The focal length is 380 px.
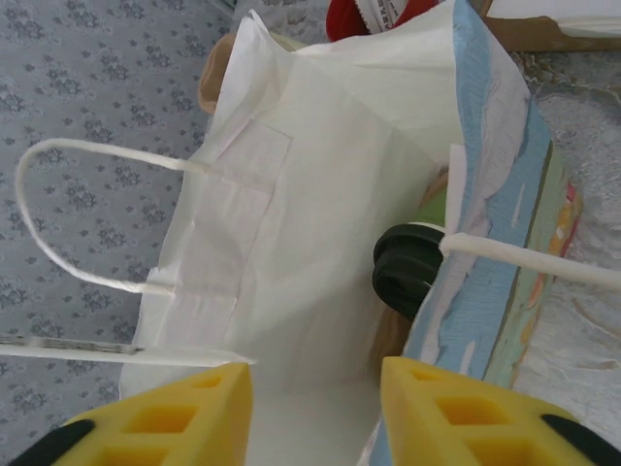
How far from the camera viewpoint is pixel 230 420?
0.074m

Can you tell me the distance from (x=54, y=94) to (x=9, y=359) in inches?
16.84

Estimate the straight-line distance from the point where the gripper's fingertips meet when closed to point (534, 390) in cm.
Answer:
28.6

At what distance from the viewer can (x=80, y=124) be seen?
629 mm

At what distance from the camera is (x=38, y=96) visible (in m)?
0.584

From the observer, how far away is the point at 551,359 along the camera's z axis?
0.969 feet

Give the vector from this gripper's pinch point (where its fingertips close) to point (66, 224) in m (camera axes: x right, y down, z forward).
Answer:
(-0.414, -0.050, 0.539)

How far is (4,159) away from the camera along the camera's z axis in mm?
563

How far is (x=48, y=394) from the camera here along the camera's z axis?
0.641 m

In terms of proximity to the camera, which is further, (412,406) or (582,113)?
(582,113)

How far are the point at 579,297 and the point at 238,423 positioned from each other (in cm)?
30.7

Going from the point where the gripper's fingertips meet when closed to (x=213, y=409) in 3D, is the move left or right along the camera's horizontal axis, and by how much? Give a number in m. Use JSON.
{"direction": "left", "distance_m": 0.019}

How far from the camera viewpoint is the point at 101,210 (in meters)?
0.669

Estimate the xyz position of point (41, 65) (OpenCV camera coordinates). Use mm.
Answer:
(-419, -260, 581)

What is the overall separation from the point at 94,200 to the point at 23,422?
384mm

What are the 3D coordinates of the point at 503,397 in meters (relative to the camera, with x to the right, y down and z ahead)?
(0.035, 0.030, 0.069)

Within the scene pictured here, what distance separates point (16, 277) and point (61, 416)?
26.4cm

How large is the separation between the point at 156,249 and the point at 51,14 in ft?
1.376

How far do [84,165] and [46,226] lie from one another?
0.118 meters

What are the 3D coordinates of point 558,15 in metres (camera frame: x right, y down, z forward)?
(0.193, -0.171, 0.294)

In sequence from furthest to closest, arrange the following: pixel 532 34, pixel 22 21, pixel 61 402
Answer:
pixel 61 402
pixel 22 21
pixel 532 34

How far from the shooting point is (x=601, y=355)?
10.86 inches

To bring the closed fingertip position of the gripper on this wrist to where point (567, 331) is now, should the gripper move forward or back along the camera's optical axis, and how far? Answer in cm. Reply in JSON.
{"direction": "forward", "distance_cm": 19.9}

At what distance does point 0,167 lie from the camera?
56.1 cm

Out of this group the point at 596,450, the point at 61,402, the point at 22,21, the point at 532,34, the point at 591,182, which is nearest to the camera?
the point at 596,450

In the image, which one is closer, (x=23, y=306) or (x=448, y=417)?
(x=448, y=417)
